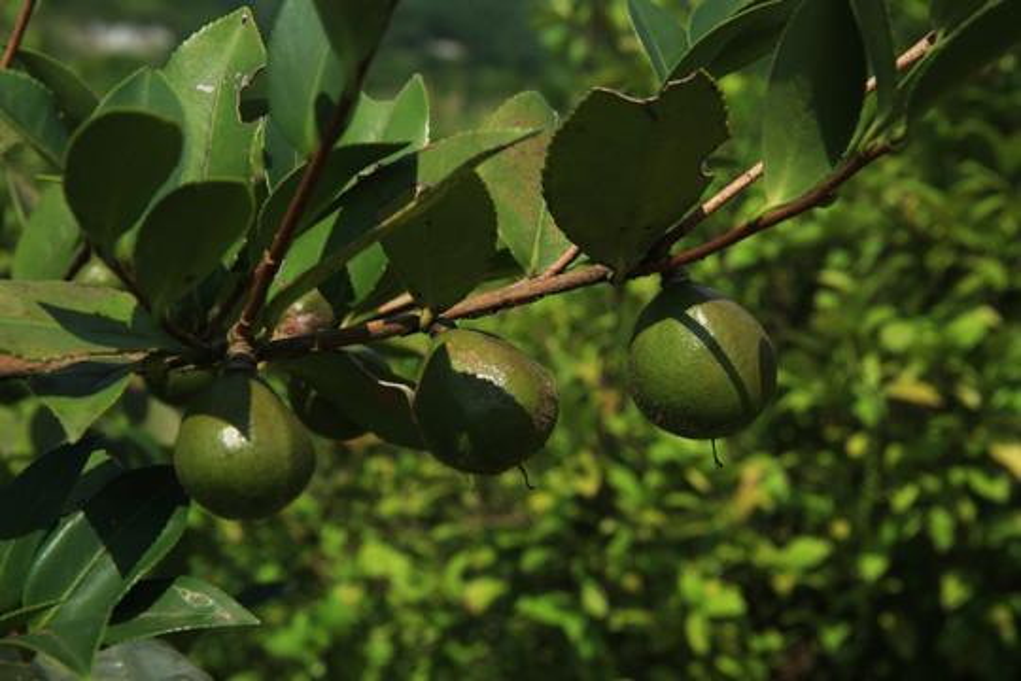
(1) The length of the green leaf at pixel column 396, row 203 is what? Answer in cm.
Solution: 6.7cm
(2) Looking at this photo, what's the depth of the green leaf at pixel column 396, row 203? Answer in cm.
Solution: 32.4cm
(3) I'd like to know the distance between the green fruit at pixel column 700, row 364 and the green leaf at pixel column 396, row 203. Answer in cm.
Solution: 7.5cm
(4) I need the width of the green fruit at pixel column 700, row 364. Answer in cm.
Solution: 3.2cm
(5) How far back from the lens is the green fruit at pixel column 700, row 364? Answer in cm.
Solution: 33.8cm
